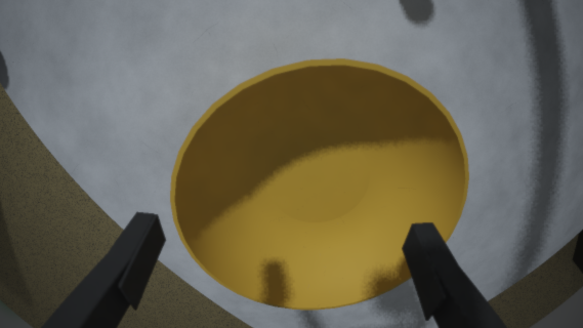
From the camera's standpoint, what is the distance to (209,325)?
1.692 m

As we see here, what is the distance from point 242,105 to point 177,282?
1623mm

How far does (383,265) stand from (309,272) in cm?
6.1

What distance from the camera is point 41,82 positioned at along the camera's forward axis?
0.159 m

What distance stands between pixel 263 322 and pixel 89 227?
1455 millimetres

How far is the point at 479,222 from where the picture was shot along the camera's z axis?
0.239 m

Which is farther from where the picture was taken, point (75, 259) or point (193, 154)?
point (75, 259)

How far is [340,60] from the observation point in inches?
4.70

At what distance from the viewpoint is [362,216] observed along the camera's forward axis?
0.220 meters

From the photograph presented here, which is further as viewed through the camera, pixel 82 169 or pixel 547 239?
pixel 547 239

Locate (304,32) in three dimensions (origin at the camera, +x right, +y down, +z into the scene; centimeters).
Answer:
(0.8, -8.0, 15.9)

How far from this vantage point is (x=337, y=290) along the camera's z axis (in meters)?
0.214

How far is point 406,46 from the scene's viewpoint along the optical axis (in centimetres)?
16.3

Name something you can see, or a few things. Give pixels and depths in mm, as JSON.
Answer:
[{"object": "bowl", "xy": [317, 182], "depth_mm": 205}]

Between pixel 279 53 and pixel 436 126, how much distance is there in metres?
0.104

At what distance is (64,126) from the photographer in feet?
0.587

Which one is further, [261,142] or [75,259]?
[75,259]

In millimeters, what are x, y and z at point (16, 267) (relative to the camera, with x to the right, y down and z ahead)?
(-2419, 905, 1518)
